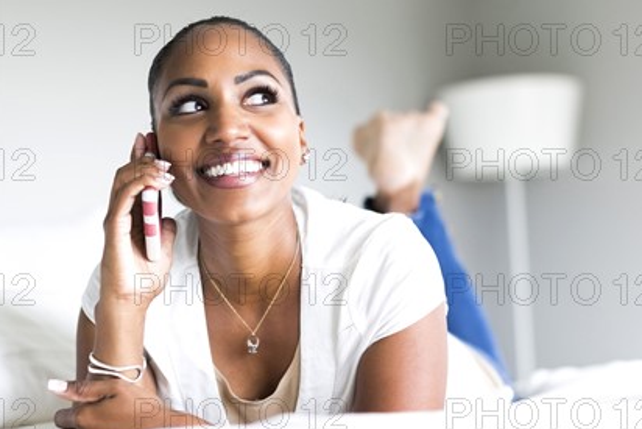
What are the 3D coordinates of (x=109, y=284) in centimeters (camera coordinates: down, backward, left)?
(7, -105, 20)

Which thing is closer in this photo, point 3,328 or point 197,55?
point 197,55

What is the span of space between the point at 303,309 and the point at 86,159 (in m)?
1.16

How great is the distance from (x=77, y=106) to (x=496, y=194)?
216 centimetres

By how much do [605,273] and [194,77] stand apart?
2937 millimetres

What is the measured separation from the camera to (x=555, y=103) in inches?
143

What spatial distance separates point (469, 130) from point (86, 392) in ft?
9.12

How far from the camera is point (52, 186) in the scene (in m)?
2.09

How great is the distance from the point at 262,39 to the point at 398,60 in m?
2.53

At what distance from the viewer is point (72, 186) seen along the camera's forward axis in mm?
2118

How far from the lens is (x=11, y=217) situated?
6.65ft

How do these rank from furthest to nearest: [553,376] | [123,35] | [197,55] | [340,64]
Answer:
[340,64] > [123,35] > [553,376] > [197,55]

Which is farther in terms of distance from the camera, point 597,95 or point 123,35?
point 597,95

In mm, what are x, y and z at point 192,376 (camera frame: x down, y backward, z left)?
(163, -1096, 129)

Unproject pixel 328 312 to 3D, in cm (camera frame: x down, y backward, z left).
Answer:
(9, -106, -1)

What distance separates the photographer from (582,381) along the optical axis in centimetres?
149

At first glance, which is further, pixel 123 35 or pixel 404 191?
pixel 123 35

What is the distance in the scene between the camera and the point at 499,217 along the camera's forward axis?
396cm

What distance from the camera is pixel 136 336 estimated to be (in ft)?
3.48

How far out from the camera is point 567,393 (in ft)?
4.39

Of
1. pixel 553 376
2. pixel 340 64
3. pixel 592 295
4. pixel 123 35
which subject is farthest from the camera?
pixel 592 295

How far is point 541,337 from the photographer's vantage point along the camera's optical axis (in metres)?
3.89

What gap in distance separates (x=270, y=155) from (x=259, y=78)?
0.07 metres
